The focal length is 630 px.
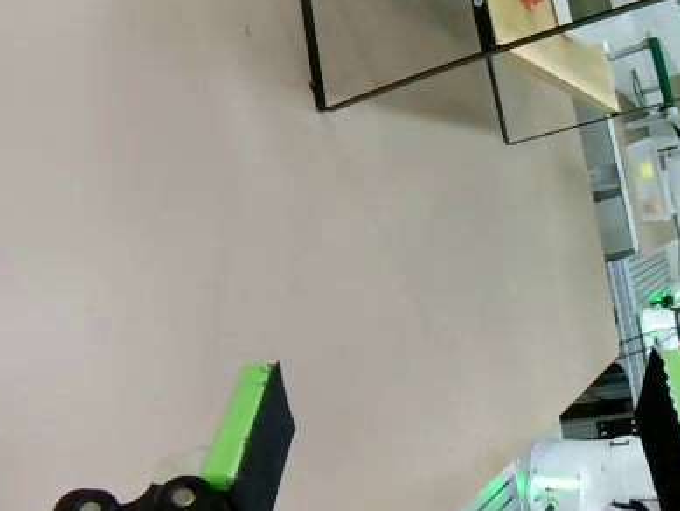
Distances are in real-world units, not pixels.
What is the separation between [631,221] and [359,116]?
1.585 meters

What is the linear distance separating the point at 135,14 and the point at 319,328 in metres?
0.252

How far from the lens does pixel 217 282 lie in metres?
0.396

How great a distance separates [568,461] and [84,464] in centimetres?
88.9

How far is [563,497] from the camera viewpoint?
968mm

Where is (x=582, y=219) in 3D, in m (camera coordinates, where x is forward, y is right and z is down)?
(1.055, 0.426, -0.059)

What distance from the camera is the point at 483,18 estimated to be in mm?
411

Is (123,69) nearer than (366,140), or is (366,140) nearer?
(123,69)

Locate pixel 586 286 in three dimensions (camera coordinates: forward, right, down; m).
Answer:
(1.013, 0.413, 0.057)

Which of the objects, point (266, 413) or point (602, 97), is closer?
point (266, 413)

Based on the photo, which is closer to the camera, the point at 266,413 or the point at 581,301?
the point at 266,413

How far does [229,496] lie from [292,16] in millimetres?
453

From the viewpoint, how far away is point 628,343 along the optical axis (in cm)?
197.8

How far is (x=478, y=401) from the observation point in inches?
25.23

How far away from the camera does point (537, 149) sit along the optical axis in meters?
0.925

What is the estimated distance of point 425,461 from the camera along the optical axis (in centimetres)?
54.5

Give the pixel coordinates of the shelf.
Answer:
[560, 53]

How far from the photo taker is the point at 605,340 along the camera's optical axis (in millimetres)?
1066
